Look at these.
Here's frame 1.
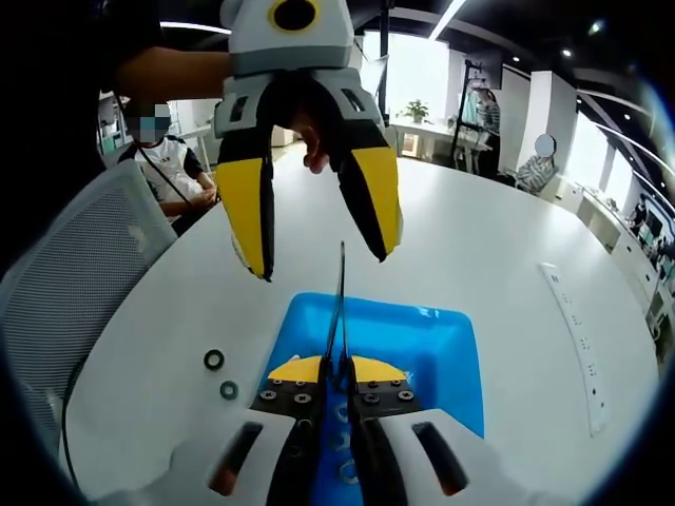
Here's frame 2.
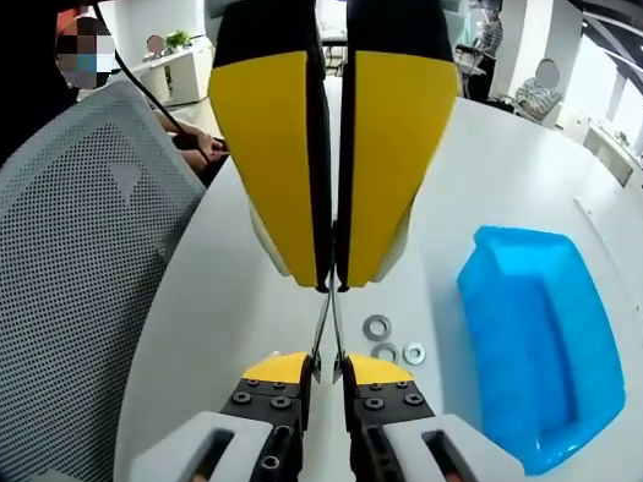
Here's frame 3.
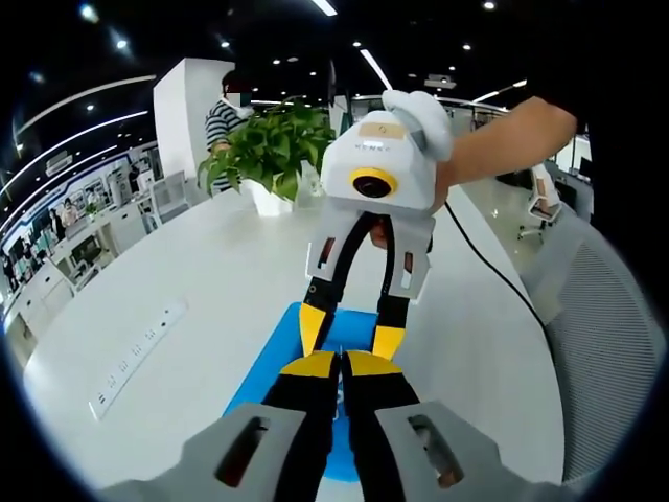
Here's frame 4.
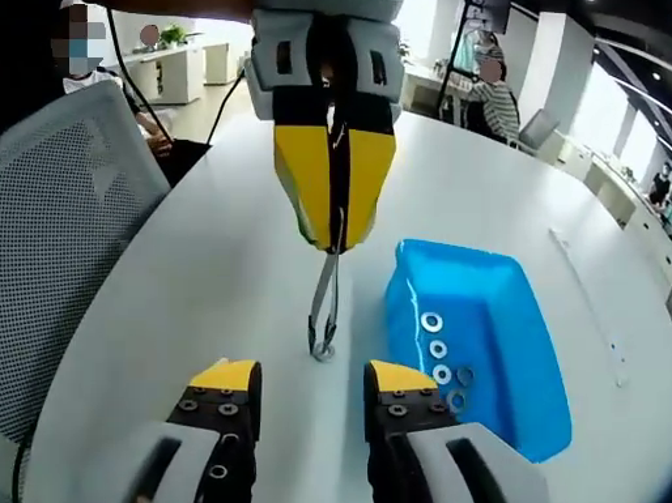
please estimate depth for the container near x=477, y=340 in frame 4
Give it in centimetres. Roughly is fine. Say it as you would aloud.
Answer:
twenty centimetres
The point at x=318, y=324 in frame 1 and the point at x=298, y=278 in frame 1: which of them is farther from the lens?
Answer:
the point at x=298, y=278 in frame 1
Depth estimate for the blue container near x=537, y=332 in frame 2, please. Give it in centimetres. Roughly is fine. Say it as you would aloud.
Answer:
fifteen centimetres
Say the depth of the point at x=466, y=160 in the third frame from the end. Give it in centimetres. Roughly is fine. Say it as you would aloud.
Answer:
thirty-two centimetres
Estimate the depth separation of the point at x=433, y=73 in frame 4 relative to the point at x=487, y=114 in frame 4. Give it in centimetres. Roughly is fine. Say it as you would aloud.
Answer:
thirty-six centimetres
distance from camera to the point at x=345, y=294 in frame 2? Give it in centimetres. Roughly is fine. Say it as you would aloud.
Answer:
eighteen centimetres
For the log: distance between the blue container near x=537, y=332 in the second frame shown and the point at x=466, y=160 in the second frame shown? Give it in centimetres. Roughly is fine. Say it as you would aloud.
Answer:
twenty-six centimetres
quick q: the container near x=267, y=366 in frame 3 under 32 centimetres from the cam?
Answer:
yes
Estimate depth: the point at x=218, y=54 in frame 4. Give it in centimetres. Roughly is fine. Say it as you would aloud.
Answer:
two hundred ninety-one centimetres
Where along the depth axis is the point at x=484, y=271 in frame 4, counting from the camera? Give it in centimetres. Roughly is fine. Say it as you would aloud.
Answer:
twenty-one centimetres
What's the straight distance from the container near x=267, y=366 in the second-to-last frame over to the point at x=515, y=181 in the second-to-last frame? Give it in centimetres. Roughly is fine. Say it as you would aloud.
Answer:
five hundred sixty-seven centimetres
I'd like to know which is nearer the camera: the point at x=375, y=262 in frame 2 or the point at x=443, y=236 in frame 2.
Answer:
the point at x=375, y=262 in frame 2
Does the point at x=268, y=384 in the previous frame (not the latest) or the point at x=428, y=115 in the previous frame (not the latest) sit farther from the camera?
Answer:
the point at x=268, y=384 in the previous frame (not the latest)
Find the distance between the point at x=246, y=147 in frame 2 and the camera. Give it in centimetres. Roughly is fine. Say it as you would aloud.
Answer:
four centimetres
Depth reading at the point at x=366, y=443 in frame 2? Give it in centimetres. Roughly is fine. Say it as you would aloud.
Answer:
five centimetres
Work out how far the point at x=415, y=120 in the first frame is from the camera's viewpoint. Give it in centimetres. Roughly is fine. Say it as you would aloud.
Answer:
two hundred forty-three centimetres
